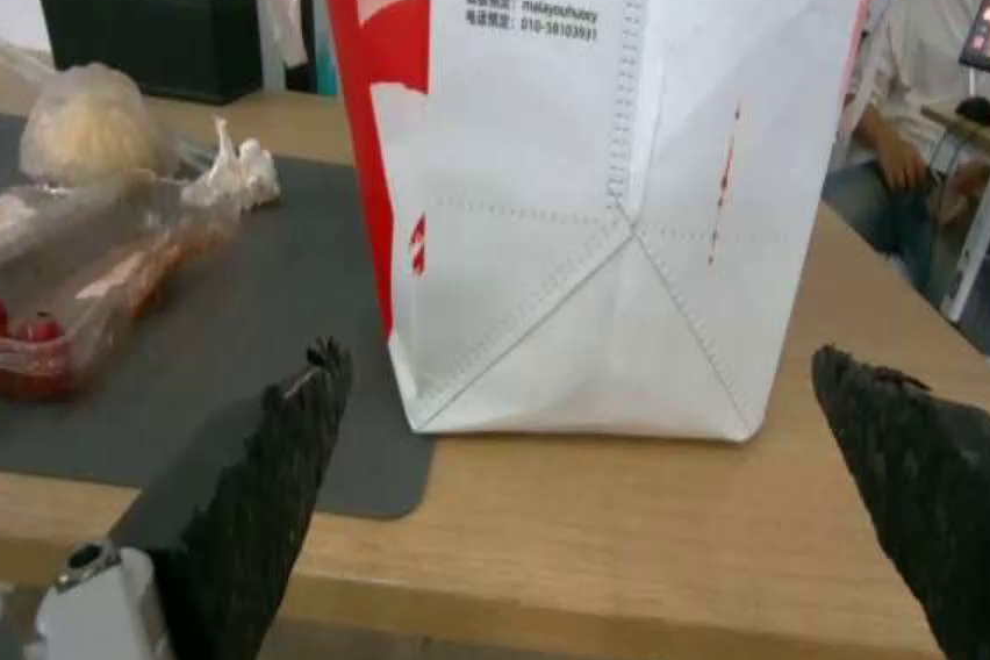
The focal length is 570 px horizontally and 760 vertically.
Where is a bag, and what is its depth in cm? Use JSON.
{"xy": [585, 178], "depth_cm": 26.3}
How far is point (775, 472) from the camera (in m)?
0.313
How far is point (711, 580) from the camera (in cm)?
25.5
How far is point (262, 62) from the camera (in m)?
0.787
